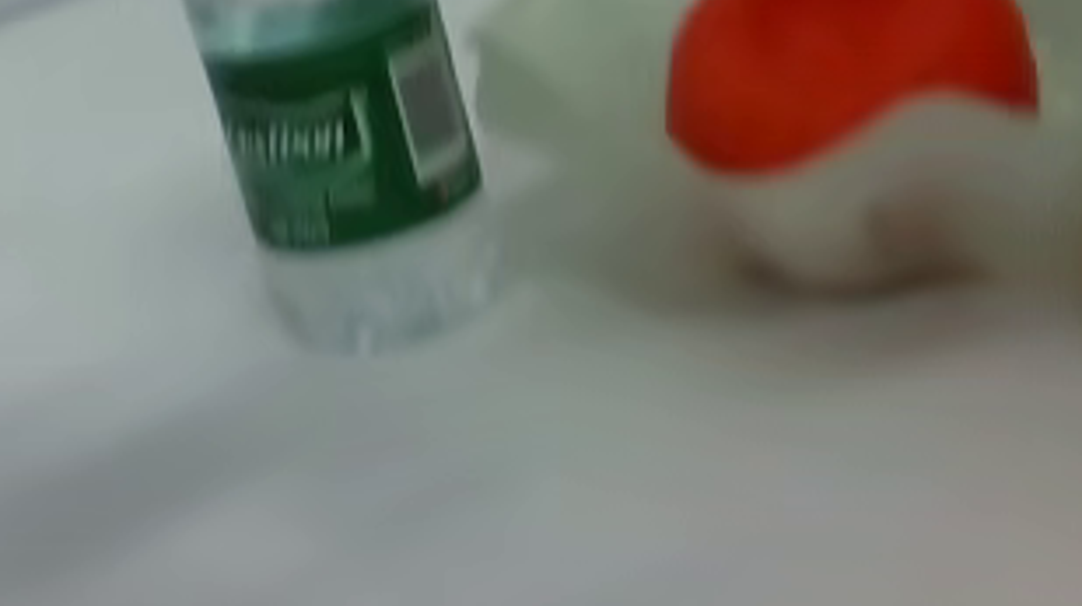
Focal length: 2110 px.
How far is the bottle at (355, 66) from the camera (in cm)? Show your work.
True size ≈ 5.6 cm
Edges: (217, 101), (445, 44)
Size in the image = √((445 - 217)² + (101 - 44)²) = 235 px
Depth = focal length · true size / size in the image = 2110 · 5.6 / 235 = 50.3 cm
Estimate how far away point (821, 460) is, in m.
0.422
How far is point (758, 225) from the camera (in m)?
0.460
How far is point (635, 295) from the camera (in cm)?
51.3
